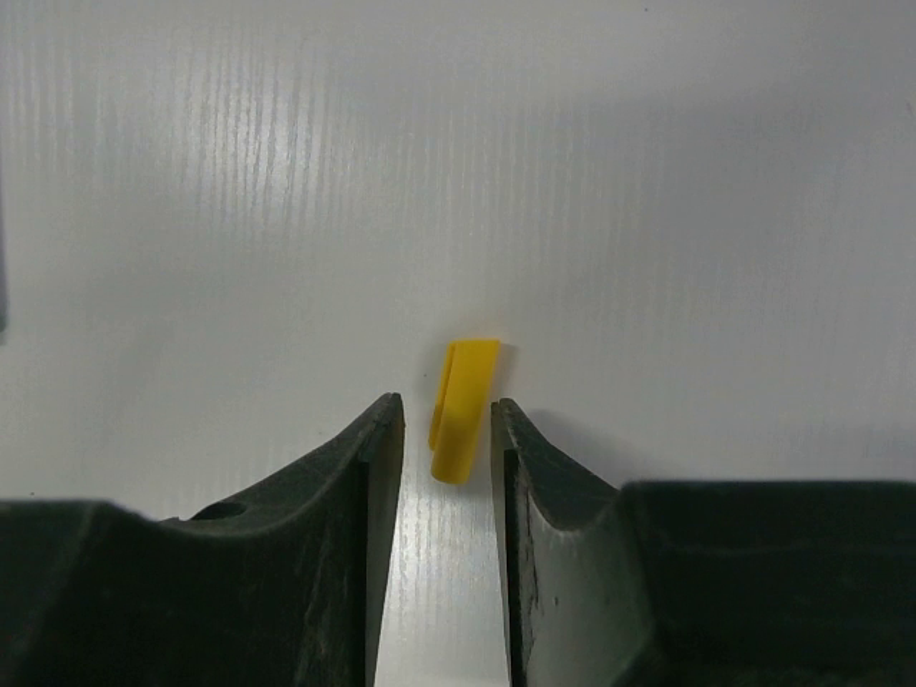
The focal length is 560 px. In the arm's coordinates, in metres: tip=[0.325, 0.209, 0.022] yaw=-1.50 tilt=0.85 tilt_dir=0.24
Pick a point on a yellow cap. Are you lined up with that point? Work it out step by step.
Yellow cap: pixel (465, 408)
Spot straight below the gripper: (460, 400)
Offset right in the image ≈ 0.001 m
Offset up in the image ≈ -0.002 m
Image right, in the arm's axes = (cos(yaw), sin(yaw)) = (cos(-1.50), sin(-1.50)) = (0.071, -0.997)
Image up, in the arm's axes = (-sin(yaw), cos(yaw)) = (0.997, 0.071)
Move = offset right × image right + offset up × image up = 0.001 × (0.071, -0.997) + (-0.002) × (0.997, 0.071) = (-0.002, -0.001) m
New position = tip + move = (0.325, 0.209) + (-0.002, -0.001) = (0.323, 0.208) m
Distance to move = √((-0.002)² + (-0.001)²) = 0.002 m
Lined up (within 0.02 m)? 0.002 < 0.02, so yes
